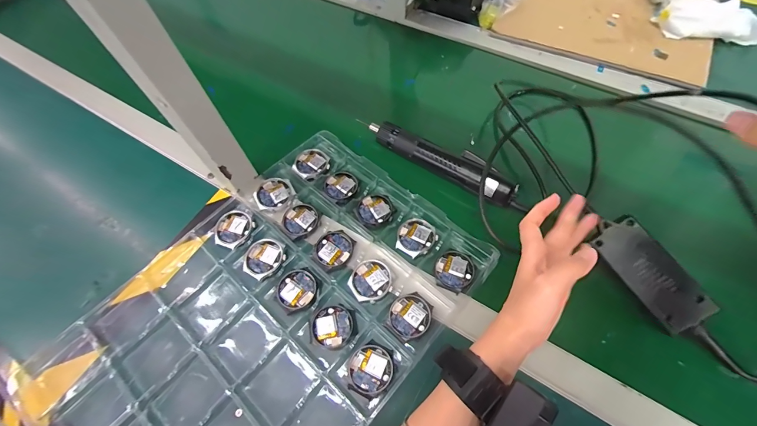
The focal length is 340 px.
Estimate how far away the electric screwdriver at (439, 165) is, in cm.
44.6
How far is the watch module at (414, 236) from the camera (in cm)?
41.1
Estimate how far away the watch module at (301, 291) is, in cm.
38.5
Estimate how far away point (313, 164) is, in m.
0.467
